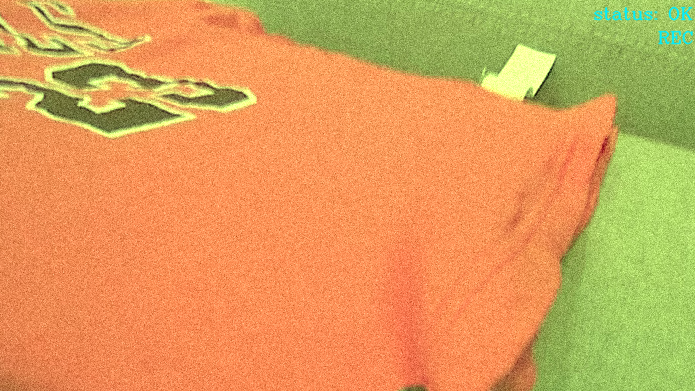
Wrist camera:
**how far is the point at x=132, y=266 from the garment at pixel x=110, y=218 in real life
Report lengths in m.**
0.024 meters.

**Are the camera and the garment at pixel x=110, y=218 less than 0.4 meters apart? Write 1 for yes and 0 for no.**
1

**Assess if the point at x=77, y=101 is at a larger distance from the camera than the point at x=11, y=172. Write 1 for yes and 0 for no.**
1

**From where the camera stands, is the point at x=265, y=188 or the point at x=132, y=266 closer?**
The point at x=132, y=266.

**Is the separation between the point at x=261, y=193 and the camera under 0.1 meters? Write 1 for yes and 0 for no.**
0

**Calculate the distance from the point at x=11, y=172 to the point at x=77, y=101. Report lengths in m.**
0.046 meters.

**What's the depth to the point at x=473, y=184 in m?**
0.222 meters.

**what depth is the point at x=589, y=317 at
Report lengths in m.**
0.205 meters.

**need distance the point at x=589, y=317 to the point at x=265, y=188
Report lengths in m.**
0.114 meters.

